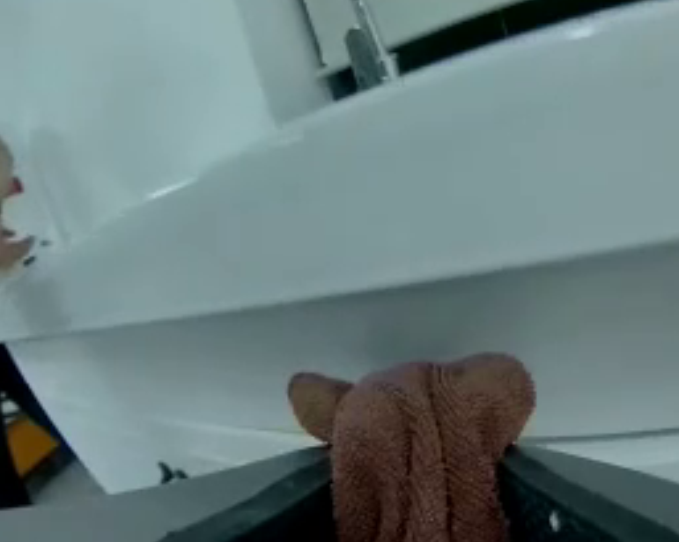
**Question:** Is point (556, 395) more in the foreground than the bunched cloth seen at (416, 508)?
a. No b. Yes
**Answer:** a

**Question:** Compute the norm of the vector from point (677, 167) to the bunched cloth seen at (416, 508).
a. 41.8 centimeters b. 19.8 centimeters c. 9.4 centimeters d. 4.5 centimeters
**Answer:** c

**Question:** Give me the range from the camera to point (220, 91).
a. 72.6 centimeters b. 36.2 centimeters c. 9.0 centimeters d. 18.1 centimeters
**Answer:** a

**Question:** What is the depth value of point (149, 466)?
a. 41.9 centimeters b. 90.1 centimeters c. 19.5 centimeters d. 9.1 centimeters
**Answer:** a

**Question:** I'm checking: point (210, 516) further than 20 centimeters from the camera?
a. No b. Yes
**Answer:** a

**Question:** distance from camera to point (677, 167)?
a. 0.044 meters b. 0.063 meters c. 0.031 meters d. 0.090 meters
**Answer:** b

